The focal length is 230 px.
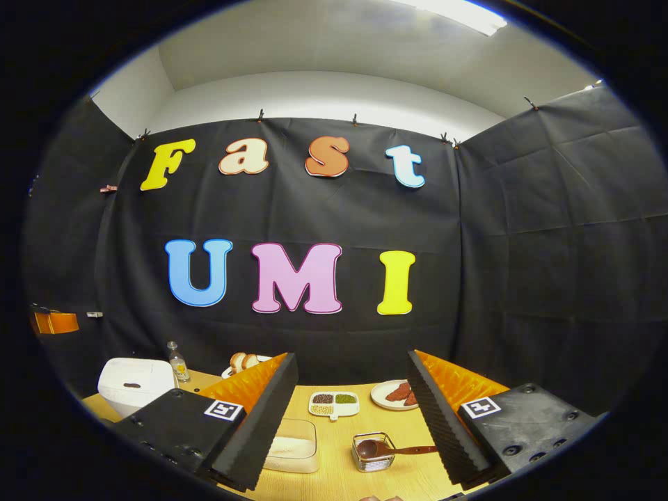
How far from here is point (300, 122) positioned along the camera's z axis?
0.968 meters

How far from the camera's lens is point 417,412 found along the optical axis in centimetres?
46.8

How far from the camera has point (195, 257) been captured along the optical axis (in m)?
0.793

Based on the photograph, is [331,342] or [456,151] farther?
[456,151]

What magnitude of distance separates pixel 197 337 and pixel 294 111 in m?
1.542

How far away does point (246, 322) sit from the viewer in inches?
32.15

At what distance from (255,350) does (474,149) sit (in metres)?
1.622

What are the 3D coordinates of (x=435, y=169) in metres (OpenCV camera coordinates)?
(0.569, -0.530, 1.094)

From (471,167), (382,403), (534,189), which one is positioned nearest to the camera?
(382,403)

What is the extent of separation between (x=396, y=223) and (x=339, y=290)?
0.422 m

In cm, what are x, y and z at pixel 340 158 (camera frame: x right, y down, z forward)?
(2.5, -50.7, 99.6)

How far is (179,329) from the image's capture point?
0.744 meters

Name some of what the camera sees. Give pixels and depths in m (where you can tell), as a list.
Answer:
- cooker (135, 381)
- wooden table (336, 483)
- sectioned dish (334, 402): 0.569 m
- plate (383, 396): 0.589 m
- small wire chopstick holder (375, 466)

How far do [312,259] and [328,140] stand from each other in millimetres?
671

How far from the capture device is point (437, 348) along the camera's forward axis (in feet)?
2.910

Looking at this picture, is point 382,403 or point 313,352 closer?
point 382,403

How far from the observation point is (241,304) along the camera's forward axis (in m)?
0.823

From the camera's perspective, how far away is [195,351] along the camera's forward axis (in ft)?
2.452
